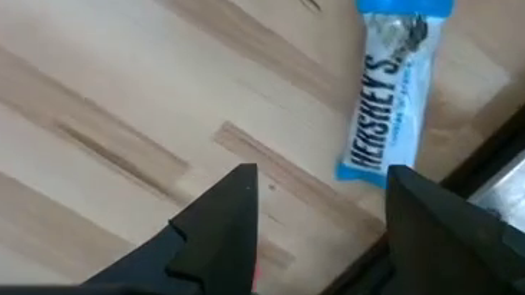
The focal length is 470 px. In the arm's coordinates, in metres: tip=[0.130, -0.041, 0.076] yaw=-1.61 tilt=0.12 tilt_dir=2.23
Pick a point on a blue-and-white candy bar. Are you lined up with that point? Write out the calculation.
Blue-and-white candy bar: at (392, 83)
Spot straight below the gripper: (335, 66)
Gap right in the image ≈ 0.021 m
Gap up in the image ≈ -0.001 m
Image right, in the arm's axes = (cos(yaw), sin(yaw)) = (cos(-1.61), sin(-1.61)) = (-0.039, -0.999)
Image up, in the arm's axes = (-sin(yaw), cos(yaw)) = (0.999, -0.039)
Move = gap right × image right + gap up × image up = 0.021 × (-0.039, -0.999) + (-0.001) × (0.999, -0.039) = (-0.002, -0.021) m
New position = tip + move = (0.130, -0.041) + (-0.002, -0.021) = (0.128, -0.062) m
Distance to move = √((-0.002)² + (-0.021)²) = 0.021 m
Lined up (within 0.02 m)? 0.021 ≥ 0.02, so no
